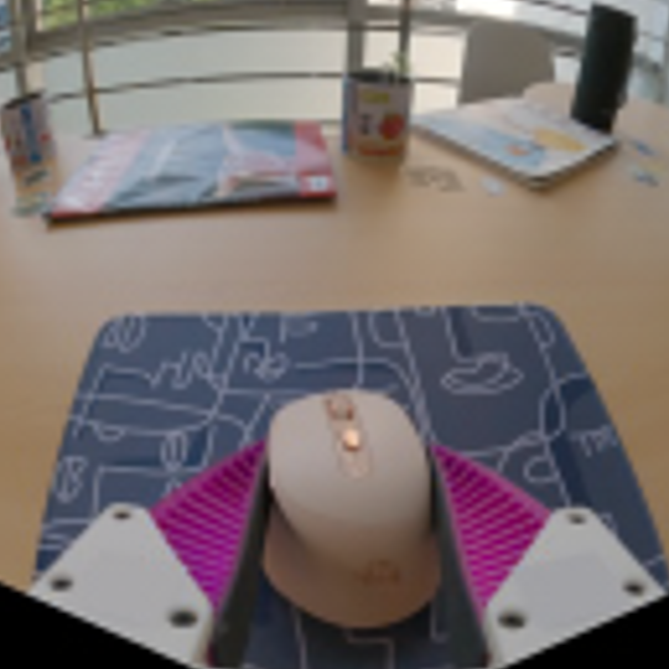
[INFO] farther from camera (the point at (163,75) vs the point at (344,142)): point at (163,75)
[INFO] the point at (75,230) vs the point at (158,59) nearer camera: point at (75,230)
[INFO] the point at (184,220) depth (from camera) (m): 0.357
